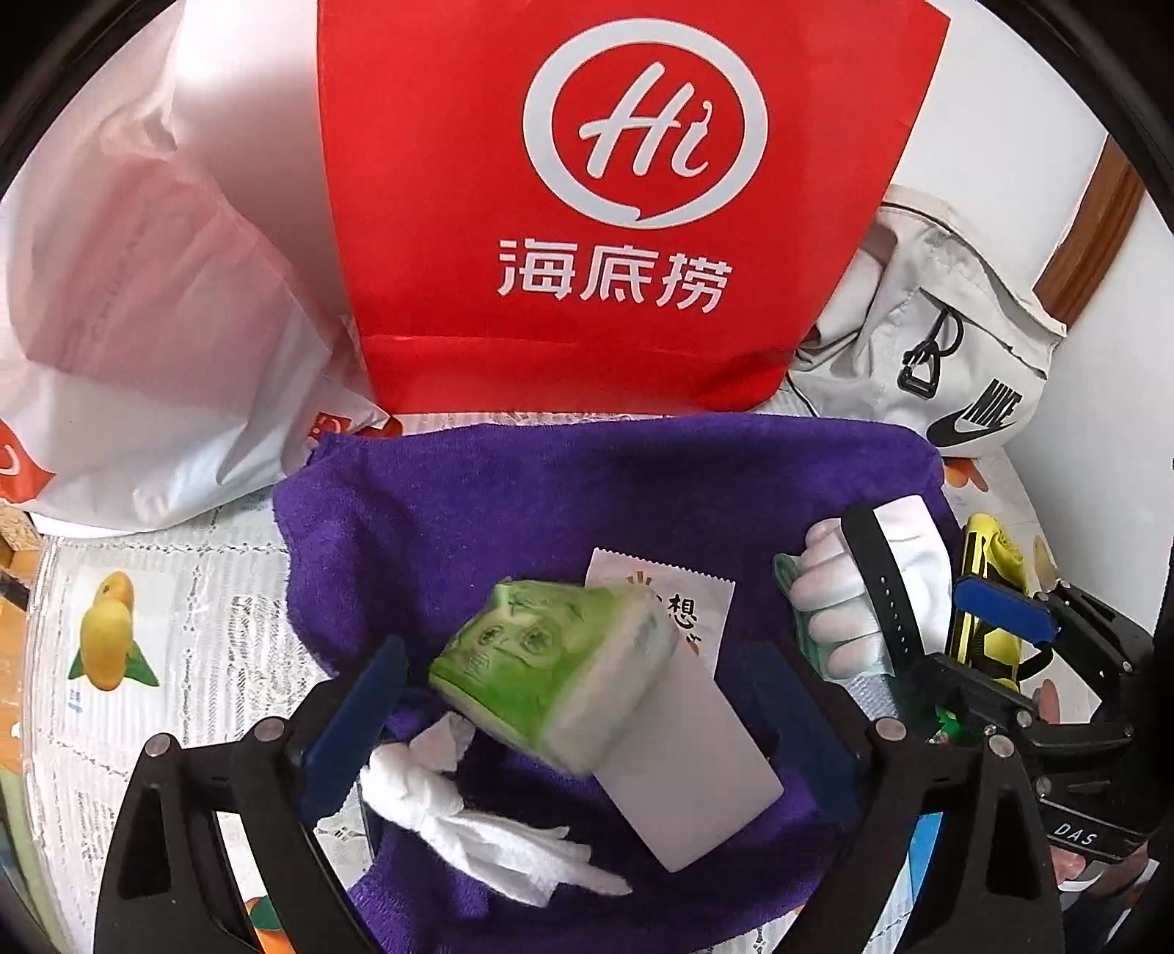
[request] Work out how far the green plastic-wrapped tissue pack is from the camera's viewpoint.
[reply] approximately 11.5 centimetres
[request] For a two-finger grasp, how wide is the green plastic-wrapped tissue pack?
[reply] approximately 5.3 centimetres
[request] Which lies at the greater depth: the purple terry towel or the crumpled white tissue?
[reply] the purple terry towel
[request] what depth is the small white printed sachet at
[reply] approximately 18.9 centimetres
